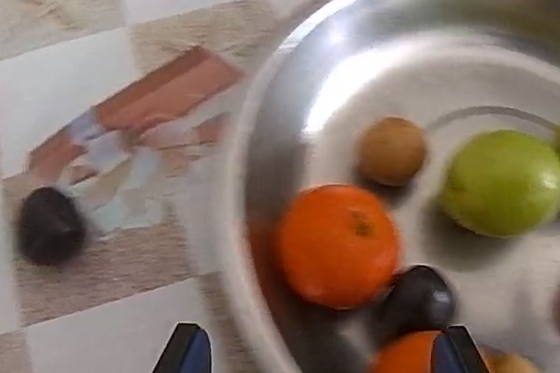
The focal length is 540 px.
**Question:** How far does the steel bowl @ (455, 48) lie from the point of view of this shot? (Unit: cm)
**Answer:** Around 23.7 centimetres.

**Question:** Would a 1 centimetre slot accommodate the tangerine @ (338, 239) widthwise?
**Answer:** No.

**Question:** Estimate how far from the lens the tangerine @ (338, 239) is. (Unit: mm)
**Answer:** About 159 millimetres.

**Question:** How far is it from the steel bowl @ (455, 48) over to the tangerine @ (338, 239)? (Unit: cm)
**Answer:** Looks like 12.6 centimetres.

